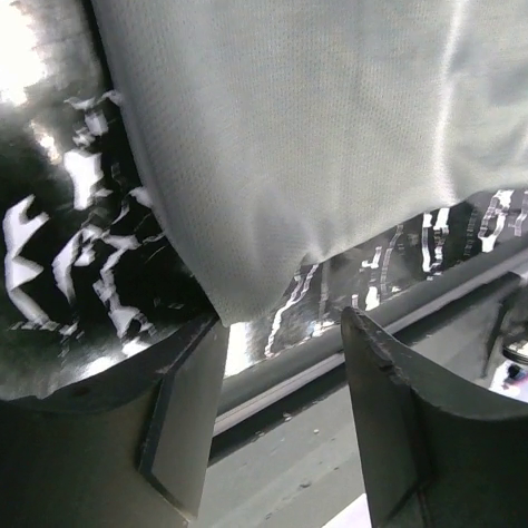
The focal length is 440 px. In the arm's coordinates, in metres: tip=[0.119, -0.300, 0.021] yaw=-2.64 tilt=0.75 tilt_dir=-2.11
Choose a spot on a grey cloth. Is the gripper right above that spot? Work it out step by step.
Grey cloth: at (299, 121)
Where the gripper would land: (266, 309)
Offset right in the picture ≈ 0.015 m
Offset up in the picture ≈ 0.063 m
Picture right, in the arm's axes = (cos(yaw), sin(yaw)) = (cos(-2.64), sin(-2.64)) = (-0.877, -0.481)
Picture up, in the arm's axes = (-sin(yaw), cos(yaw)) = (0.481, -0.877)
Move = offset right × picture right + offset up × picture up = 0.015 × (-0.877, -0.481) + 0.063 × (0.481, -0.877) = (0.017, -0.062) m
New position = tip + move = (0.119, -0.300) + (0.017, -0.062) = (0.136, -0.362) m
Distance to move = √(0.017² + (-0.062)²) = 0.064 m
Lined up (within 0.02 m)? 0.064 ≥ 0.02, so no
